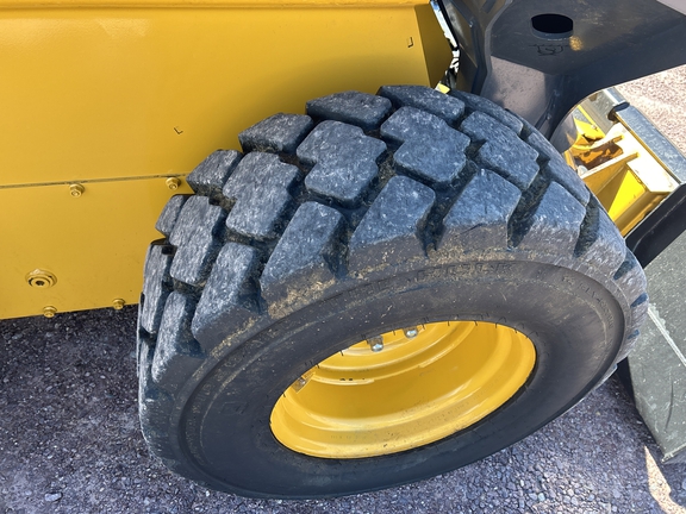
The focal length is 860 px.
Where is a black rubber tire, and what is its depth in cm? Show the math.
Location: (367, 275)
Edge pixels: (138, 350), (603, 211)
Apparent size = sqrt((603 - 138)^2 + (350 - 211)^2) = 485 px
Physical size ≈ 94.3 cm
Distance from the camera = focal length * physical size / apparent size = 860 * 94.3 / 485 = 167.2 cm
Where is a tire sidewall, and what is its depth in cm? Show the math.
Location: (367, 313)
Edge pixels: (178, 438), (621, 306)
Apparent size = sqrt((621 - 178)^2 + (438 - 306)^2) = 462 px
Physical size ≈ 96.5 cm
Distance from the camera = focal length * physical size / apparent size = 860 * 96.5 / 462 = 179.6 cm
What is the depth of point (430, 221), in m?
1.591
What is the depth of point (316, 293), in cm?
159.4
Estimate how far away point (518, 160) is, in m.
1.671
